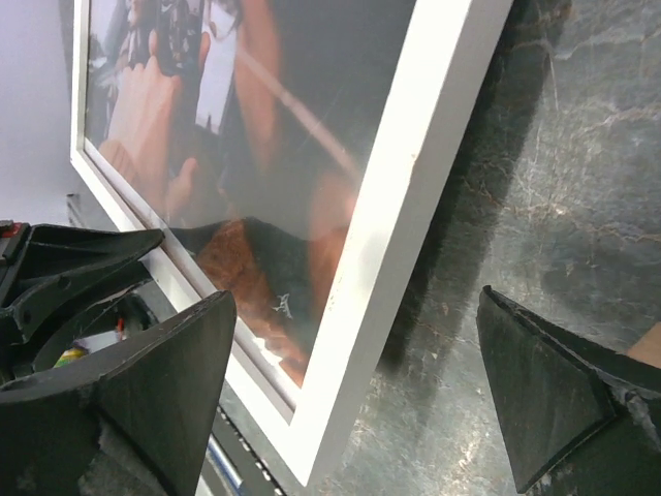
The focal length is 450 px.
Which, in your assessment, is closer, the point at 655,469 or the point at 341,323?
the point at 655,469

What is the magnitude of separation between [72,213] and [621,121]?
86.3 centimetres

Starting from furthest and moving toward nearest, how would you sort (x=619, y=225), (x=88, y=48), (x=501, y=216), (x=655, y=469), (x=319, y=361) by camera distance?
(x=88, y=48), (x=319, y=361), (x=501, y=216), (x=619, y=225), (x=655, y=469)

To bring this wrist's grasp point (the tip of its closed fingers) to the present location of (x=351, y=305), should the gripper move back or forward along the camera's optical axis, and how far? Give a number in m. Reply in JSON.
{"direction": "forward", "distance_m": 0.024}

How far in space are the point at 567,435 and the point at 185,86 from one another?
29.9 cm

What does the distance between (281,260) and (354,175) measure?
2.68 inches

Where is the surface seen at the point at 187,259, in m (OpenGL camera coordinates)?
(-0.098, -0.008, -0.314)

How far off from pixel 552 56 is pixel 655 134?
0.04 meters

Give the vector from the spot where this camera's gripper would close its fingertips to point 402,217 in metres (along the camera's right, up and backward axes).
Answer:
(0.017, 0.028, -0.006)

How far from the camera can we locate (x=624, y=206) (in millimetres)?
129

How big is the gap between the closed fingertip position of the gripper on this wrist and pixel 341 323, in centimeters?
3.2

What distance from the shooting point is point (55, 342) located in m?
0.27

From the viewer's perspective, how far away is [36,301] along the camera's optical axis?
253 millimetres

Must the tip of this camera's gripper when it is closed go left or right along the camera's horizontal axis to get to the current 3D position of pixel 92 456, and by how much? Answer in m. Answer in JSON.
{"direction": "left", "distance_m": 0.046}

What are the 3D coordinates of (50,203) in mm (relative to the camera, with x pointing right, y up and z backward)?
(-488, 79, -808)

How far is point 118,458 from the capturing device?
3.18 inches

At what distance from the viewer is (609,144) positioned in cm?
13.0

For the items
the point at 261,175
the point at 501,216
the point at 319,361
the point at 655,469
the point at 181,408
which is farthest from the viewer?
the point at 261,175

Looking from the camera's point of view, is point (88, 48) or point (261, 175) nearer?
point (261, 175)

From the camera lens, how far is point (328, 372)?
18.6 centimetres

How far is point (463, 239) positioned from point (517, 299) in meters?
0.03

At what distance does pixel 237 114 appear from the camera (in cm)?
25.7

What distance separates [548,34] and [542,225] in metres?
0.06

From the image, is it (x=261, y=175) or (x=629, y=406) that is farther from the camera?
(x=261, y=175)

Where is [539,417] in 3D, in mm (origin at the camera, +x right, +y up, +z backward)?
(46, -37, -94)

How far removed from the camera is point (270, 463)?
0.35 meters

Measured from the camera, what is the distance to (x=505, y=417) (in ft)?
0.39
